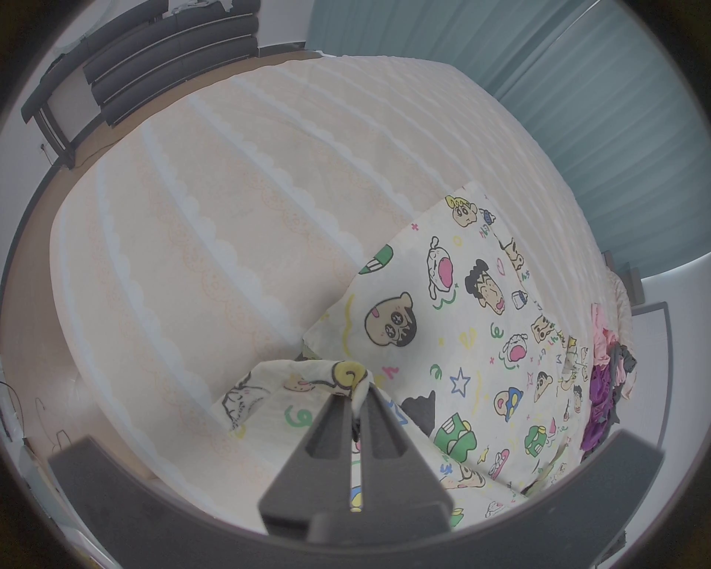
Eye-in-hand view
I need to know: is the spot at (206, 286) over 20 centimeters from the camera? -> No.
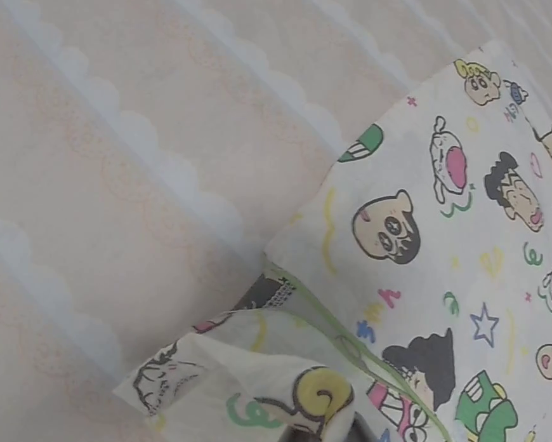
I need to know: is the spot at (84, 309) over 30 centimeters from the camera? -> No.
